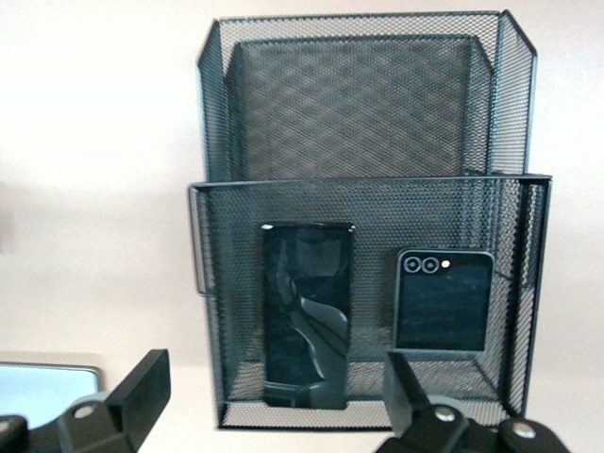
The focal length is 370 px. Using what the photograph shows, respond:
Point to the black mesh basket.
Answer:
[367, 182]

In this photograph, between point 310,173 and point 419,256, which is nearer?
point 419,256

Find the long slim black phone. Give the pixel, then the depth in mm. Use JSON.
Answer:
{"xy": [307, 315], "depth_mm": 287}

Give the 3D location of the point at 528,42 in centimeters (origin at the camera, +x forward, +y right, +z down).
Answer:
(26.4, 16.3, -13.5)

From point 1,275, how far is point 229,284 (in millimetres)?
321

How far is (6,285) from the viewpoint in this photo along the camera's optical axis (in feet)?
1.44

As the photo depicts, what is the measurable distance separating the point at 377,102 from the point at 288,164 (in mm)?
114

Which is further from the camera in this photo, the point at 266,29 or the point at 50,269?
the point at 50,269

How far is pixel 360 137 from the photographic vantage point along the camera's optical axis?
1.278 feet

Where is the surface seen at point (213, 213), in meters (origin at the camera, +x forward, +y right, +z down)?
(0.281, -0.070, -0.011)

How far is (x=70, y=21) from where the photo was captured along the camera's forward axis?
0.38 meters

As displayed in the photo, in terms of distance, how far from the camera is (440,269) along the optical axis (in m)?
0.28

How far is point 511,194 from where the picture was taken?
0.937ft

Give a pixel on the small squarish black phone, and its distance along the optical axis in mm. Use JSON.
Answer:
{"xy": [444, 300], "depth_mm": 279}

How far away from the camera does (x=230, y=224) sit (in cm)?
29.7

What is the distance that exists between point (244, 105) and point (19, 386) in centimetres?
45.1

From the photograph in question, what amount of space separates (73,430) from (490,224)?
33.3 centimetres

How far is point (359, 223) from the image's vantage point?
29.3 cm

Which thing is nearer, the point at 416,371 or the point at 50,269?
the point at 416,371

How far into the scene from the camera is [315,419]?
292mm
